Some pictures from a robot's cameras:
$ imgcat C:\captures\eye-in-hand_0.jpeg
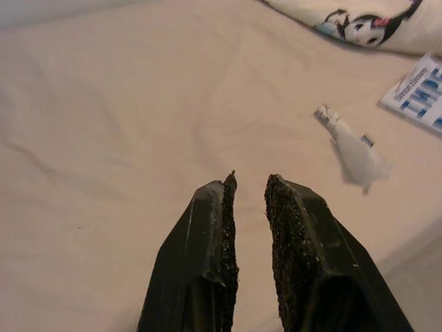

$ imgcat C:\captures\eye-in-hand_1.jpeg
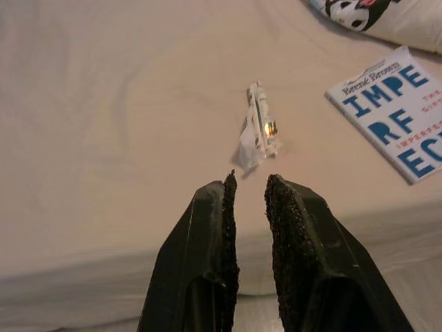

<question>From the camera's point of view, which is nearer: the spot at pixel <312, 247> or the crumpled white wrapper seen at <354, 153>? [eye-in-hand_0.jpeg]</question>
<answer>the spot at pixel <312, 247></answer>
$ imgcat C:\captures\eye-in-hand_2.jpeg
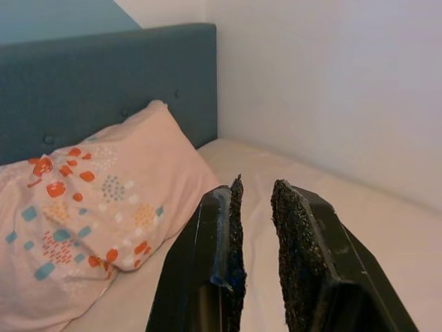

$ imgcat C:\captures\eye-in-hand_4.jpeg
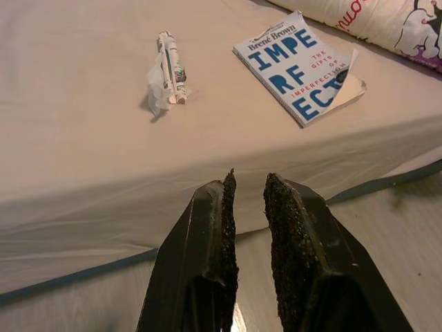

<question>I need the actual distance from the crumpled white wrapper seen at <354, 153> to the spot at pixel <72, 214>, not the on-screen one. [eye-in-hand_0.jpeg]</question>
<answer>around 43.2 cm</answer>
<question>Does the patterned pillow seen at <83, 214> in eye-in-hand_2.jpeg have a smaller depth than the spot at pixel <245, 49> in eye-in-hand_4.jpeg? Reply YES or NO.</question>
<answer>NO</answer>
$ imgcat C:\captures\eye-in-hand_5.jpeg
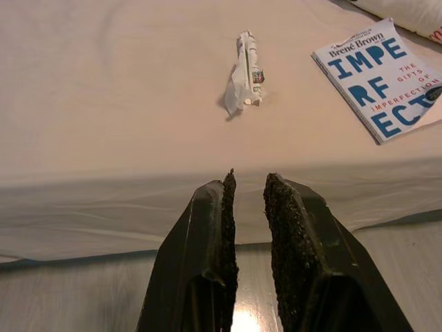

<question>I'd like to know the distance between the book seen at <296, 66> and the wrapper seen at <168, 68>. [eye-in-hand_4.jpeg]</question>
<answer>around 21.7 cm</answer>
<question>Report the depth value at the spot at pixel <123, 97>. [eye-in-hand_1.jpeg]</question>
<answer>around 48.9 cm</answer>
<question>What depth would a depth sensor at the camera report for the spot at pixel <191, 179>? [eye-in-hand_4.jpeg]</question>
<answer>around 39.2 cm</answer>
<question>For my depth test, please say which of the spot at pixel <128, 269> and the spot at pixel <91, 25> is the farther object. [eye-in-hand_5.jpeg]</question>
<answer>the spot at pixel <128, 269></answer>
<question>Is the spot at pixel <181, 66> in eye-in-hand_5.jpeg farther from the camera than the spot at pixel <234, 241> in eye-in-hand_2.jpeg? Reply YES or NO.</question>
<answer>YES</answer>
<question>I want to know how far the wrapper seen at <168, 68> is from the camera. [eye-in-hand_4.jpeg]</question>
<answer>around 42.1 cm</answer>
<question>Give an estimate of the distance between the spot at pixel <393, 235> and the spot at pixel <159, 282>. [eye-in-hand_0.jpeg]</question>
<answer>around 40.4 cm</answer>
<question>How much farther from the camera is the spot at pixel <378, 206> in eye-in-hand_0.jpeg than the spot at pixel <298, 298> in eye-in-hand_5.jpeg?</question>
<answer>32.6 cm</answer>
